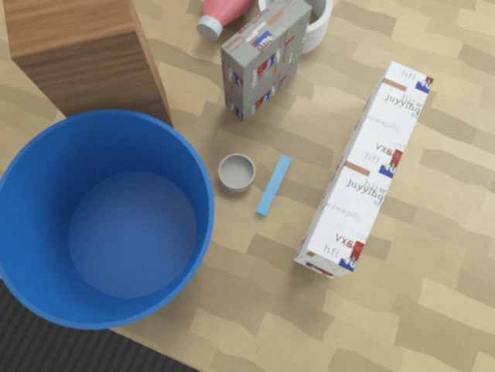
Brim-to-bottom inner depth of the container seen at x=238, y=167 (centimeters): 1.4
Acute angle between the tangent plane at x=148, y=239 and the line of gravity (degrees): 90
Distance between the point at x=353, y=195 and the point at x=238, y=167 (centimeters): 15.9
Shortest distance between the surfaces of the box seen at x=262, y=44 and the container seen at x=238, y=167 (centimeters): 4.8
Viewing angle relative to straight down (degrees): 15
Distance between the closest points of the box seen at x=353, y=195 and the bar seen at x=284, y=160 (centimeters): 5.1
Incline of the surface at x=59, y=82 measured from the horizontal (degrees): 90
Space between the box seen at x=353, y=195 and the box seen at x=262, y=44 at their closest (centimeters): 9.6
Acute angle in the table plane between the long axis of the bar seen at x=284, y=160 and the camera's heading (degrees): 23
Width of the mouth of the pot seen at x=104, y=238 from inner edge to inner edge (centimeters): 19.4
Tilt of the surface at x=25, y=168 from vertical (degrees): 12
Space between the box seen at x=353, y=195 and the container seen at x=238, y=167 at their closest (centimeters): 8.2
